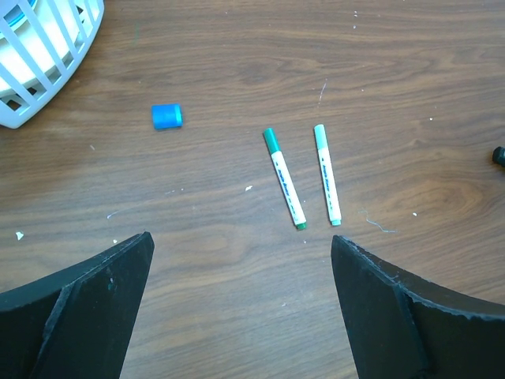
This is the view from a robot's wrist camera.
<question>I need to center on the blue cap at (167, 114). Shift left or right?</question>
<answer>That's left.</answer>
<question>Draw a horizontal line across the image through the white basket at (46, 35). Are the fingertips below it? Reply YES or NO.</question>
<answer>YES.</answer>
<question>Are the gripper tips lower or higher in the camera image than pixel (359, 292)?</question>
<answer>In the camera image, the gripper tips appear higher than pixel (359, 292).</answer>
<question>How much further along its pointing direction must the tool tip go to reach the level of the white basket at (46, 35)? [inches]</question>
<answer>7.6 inches more.</answer>
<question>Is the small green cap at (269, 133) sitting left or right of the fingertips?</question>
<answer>I'd say right.</answer>
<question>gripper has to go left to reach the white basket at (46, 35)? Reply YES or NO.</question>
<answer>YES</answer>
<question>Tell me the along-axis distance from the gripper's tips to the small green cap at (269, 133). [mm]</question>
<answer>Approx. 209 millimeters.</answer>
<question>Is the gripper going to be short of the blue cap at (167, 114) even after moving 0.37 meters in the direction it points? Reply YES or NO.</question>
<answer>NO</answer>
